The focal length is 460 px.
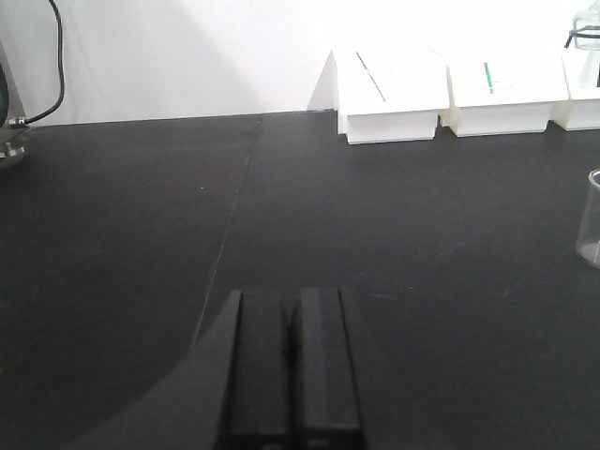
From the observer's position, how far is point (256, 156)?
0.695 metres

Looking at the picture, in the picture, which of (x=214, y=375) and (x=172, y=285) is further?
(x=172, y=285)

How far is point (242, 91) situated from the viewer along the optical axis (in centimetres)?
88.4

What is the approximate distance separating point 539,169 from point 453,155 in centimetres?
10.7

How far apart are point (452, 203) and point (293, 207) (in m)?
0.177

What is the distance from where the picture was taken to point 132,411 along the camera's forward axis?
7.4 cm

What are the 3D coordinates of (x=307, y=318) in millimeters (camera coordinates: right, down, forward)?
(4, 24, 99)

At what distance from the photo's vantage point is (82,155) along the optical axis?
75.5cm

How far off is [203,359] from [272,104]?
0.835m

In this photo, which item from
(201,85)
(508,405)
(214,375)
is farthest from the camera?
(201,85)

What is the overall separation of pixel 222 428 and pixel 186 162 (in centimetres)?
64.7

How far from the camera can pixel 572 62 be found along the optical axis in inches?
28.12

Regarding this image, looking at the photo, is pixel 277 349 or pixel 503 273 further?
pixel 503 273

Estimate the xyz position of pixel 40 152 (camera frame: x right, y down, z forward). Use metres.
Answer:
(-0.415, -0.087, 0.780)

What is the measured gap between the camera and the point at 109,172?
2.243ft

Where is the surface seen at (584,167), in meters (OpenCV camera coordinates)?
(0.363, -0.045, 0.573)

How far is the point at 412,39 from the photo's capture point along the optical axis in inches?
33.76

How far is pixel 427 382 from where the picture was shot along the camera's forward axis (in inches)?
11.89

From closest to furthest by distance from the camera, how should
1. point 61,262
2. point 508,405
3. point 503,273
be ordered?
point 508,405, point 503,273, point 61,262

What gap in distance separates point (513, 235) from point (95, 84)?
77.6 cm

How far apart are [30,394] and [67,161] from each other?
19.35 inches

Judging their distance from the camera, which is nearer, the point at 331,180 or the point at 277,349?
the point at 277,349

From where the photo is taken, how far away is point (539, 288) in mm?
376
